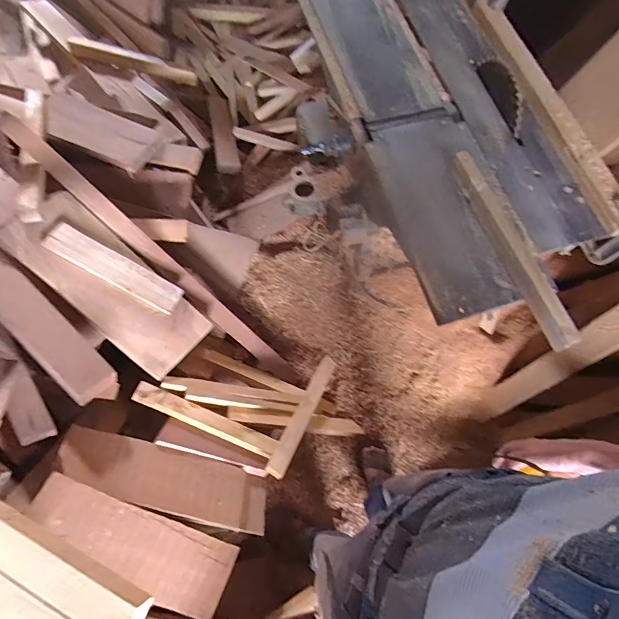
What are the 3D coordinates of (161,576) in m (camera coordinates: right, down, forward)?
(-0.322, 0.580, 0.869)

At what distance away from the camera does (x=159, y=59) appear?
1.66 m

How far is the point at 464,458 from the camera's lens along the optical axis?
1.34 meters

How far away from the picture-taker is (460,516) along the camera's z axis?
0.37 m

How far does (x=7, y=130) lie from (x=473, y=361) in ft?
4.63

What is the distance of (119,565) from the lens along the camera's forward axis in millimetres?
834

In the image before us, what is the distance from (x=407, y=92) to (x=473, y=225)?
0.39 metres

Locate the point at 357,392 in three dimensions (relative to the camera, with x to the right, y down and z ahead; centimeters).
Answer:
(15.9, 27.8, 133.3)

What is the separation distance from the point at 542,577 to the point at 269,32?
6.771 feet

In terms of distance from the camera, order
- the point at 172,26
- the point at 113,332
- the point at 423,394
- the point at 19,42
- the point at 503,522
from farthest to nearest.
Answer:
the point at 172,26
the point at 19,42
the point at 423,394
the point at 113,332
the point at 503,522

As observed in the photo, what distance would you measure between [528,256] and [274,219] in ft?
2.86

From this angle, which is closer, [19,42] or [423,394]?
[423,394]

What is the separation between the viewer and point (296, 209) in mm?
1124

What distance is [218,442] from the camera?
1.05 meters

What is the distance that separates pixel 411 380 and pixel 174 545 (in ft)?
2.71

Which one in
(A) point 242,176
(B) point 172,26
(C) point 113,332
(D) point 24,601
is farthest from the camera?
(B) point 172,26

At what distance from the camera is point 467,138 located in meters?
0.97

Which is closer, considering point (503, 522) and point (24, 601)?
point (503, 522)

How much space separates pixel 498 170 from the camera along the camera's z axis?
3.027 ft

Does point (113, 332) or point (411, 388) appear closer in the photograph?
point (113, 332)

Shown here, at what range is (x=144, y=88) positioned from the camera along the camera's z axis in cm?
157.7

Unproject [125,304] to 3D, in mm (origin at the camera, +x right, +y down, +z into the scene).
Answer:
(-484, -13, 1052)

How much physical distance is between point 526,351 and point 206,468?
3.076 feet
